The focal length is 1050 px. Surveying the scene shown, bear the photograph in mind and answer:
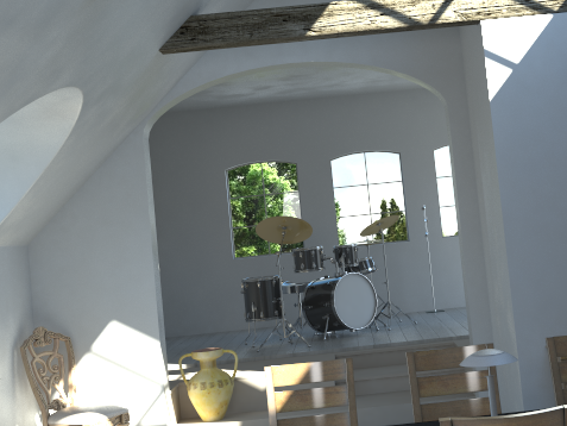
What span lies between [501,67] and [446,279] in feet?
22.0

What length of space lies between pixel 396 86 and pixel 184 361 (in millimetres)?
4697

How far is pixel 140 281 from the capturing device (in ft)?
29.2

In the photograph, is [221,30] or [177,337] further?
[177,337]

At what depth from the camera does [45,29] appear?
221 inches

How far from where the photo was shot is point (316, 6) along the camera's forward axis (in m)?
7.61

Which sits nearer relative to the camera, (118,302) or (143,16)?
(143,16)

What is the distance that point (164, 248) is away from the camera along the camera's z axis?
1411 cm

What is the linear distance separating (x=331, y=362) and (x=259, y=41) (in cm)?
291

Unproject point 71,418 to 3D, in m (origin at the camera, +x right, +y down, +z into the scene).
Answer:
(-1.59, 1.54, 8.27)

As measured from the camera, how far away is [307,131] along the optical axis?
46.0ft

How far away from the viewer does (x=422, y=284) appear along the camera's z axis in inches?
547

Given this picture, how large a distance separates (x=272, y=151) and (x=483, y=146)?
6187 mm

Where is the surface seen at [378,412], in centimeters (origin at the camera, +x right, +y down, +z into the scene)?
(81, 169, 904)

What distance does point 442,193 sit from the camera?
46.0 ft

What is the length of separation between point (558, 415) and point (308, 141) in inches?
417

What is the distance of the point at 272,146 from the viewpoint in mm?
14050

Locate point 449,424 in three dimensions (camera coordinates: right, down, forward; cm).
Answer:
(56, 71, 358)

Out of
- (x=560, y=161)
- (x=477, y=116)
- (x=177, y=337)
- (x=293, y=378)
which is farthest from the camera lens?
(x=177, y=337)

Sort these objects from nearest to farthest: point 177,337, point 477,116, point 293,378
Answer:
point 293,378
point 477,116
point 177,337

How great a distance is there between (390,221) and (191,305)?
322cm

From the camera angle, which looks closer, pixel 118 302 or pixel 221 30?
pixel 221 30

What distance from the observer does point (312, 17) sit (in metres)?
7.61
